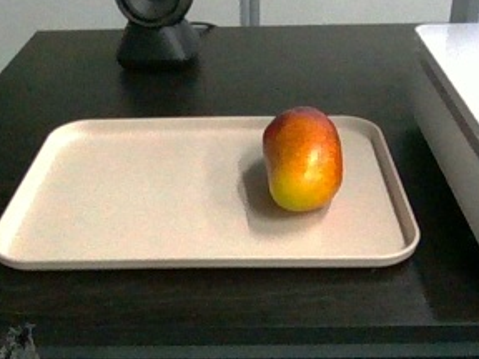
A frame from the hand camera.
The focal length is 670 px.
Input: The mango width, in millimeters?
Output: 59 millimeters wide.
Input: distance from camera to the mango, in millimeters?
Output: Somewhere near 483 millimeters.
